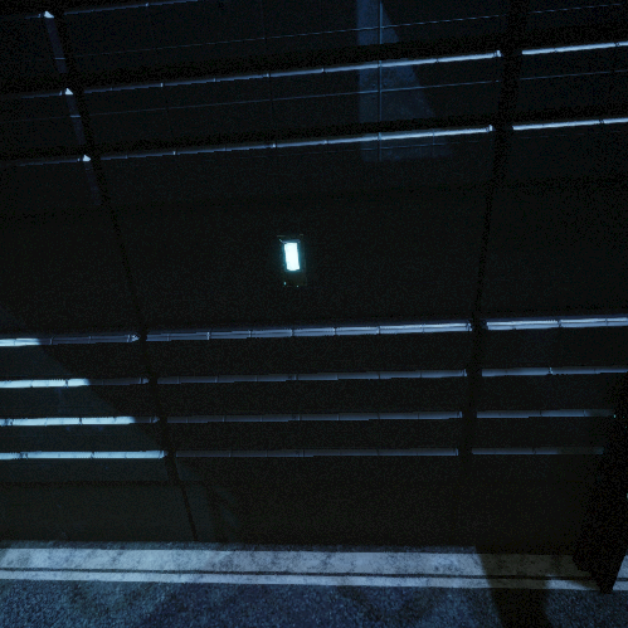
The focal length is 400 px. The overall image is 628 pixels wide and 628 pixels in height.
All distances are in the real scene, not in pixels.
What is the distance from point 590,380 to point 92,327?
9190mm

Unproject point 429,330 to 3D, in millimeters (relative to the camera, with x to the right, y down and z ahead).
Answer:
(1975, 256, 7057)

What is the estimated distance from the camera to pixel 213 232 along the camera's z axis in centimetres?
650

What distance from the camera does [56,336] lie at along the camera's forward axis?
742 centimetres

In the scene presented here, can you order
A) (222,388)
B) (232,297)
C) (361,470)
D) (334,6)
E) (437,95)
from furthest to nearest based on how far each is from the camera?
1. (361,470)
2. (222,388)
3. (232,297)
4. (437,95)
5. (334,6)

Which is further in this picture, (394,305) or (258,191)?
(394,305)

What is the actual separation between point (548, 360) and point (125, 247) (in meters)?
7.54

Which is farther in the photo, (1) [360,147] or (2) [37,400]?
(2) [37,400]

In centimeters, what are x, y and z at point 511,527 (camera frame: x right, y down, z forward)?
(435, 469, 958)

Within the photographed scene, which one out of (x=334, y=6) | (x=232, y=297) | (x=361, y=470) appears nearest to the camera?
(x=334, y=6)

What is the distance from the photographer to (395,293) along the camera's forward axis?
6.96m

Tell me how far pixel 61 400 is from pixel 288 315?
4.94m

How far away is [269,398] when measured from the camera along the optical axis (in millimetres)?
7805

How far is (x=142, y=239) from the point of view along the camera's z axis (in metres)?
6.58

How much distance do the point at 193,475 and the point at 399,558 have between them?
5.05 meters

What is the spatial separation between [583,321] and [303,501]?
6.69 meters

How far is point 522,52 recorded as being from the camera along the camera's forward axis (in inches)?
201

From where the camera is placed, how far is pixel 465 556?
9.72 m

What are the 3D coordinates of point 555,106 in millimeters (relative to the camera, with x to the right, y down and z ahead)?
(3264, -2821, 5368)

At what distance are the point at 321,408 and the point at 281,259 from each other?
3026 millimetres

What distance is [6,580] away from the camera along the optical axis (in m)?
9.59

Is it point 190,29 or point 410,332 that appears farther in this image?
point 410,332

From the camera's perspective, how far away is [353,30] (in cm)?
497
